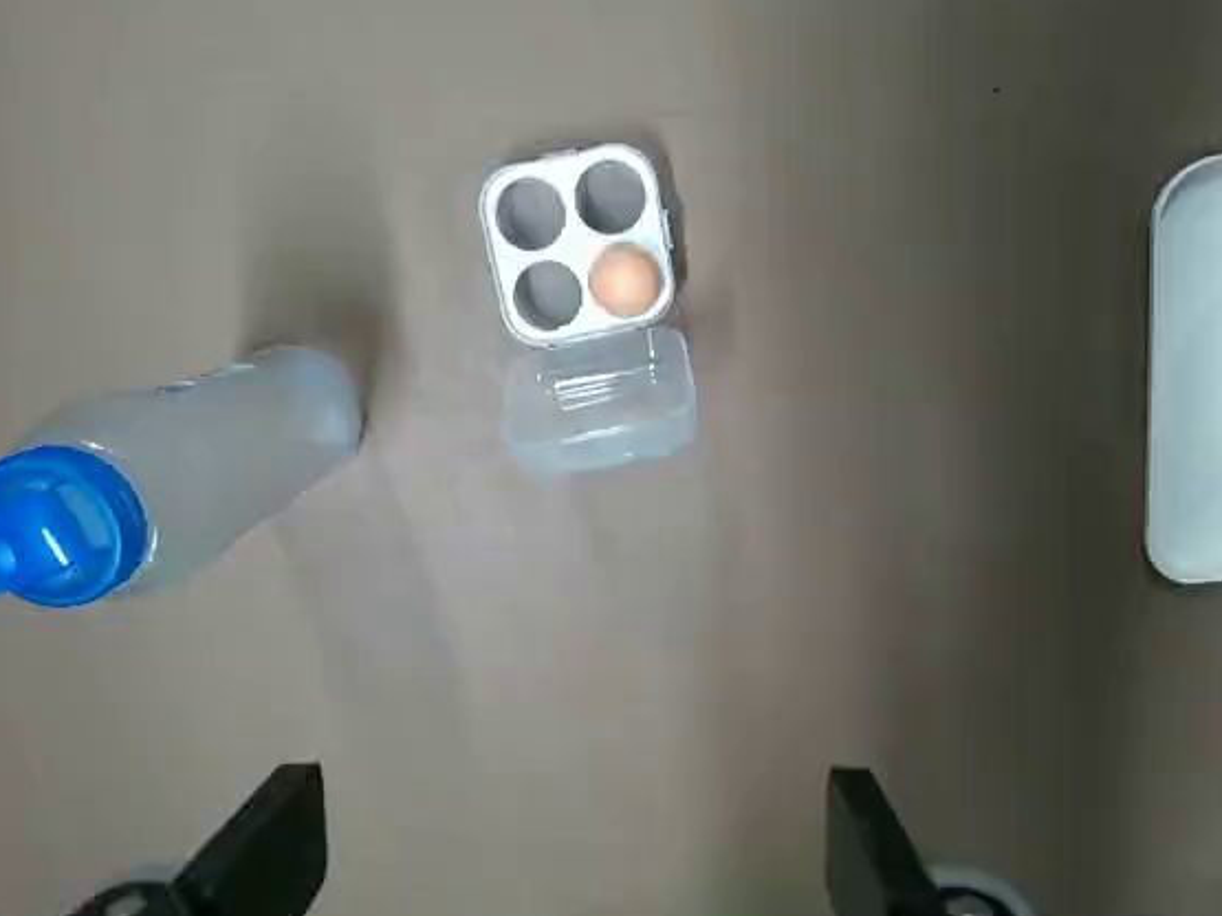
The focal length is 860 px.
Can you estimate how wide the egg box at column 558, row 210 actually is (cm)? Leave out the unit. 10.5
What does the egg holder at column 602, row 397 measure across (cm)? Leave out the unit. 10.3
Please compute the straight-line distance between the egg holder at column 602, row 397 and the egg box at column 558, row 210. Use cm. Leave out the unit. 11.2
